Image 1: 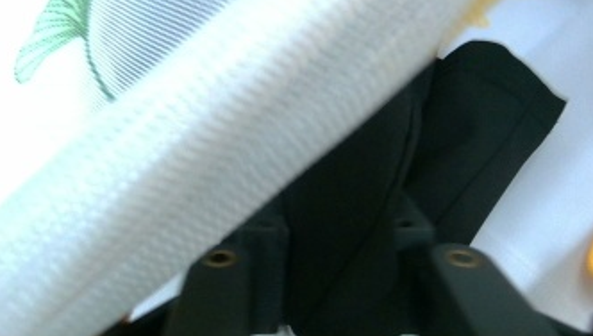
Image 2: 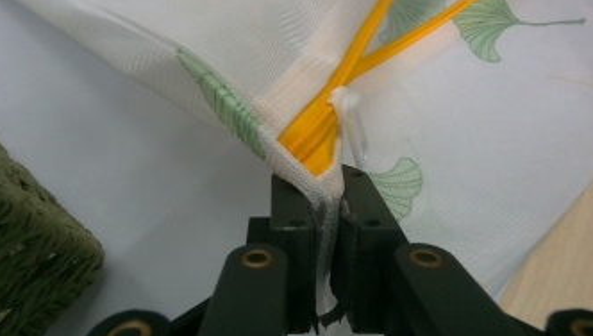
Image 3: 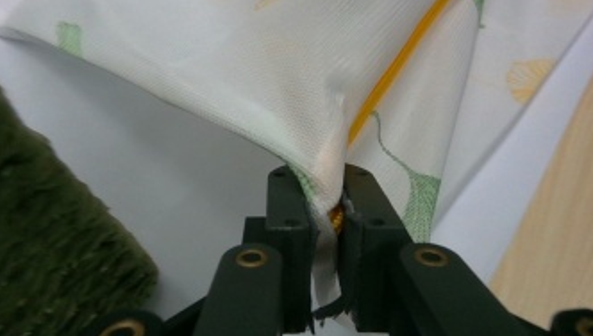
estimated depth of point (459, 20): 24.5 cm.
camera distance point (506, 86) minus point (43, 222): 15.8 cm.
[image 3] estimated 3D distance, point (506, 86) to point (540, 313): 12.8 cm.
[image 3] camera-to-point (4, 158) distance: 6.0 cm.
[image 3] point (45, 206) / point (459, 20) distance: 24.9 cm.
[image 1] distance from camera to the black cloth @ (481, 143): 15.6 cm.
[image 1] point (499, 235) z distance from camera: 14.1 cm.
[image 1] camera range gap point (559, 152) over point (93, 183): 11.2 cm.
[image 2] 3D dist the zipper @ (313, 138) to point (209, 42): 5.7 cm.
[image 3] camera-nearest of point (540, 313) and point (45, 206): Point (45, 206).
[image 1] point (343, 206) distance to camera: 8.7 cm.
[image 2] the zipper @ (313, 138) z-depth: 12.9 cm.
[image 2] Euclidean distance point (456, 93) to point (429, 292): 13.8 cm.
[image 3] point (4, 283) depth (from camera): 7.6 cm.
